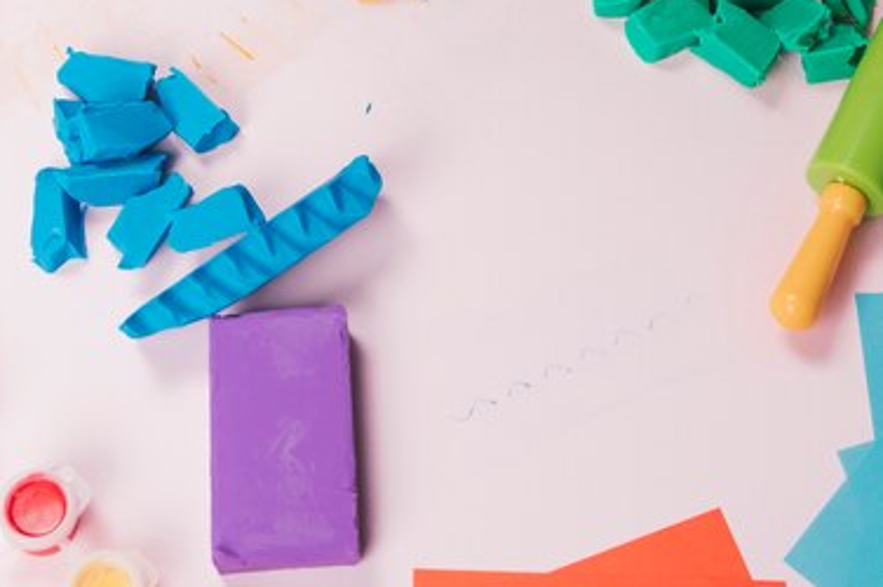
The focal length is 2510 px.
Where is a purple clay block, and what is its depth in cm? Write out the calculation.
Position in the image: (282, 442)
Opposite edges: (280, 311), (285, 567)
Span in the image = √((285 - 280)² + (567 - 311)²) = 256 px
Actual span ≈ 8.6 cm
Distance from the camera = focal length · actual span / span in the image = 2510 · 8.6 / 256 = 84.3 cm
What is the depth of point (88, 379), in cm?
86.3
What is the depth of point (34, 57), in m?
0.926
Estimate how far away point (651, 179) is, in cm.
88.3
